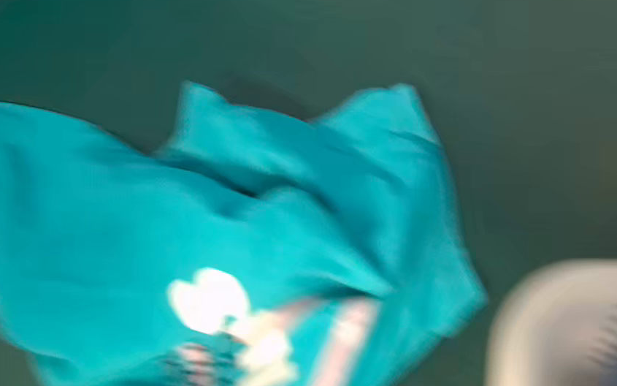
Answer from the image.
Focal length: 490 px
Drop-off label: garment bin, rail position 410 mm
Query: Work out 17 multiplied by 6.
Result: 102
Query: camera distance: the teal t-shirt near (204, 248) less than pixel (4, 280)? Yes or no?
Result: yes
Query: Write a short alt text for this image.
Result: A rumpled teal garment with a pale print on a dark green surface.
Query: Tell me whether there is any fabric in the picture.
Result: Yes, there is.
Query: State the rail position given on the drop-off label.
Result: The rail position is 410 mm.
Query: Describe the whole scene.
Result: A crumpled teal garment with a white and pink print lies on a dark green surface. A pale, rounded object is partly in view at the lower right. The image is somewhat blurry.
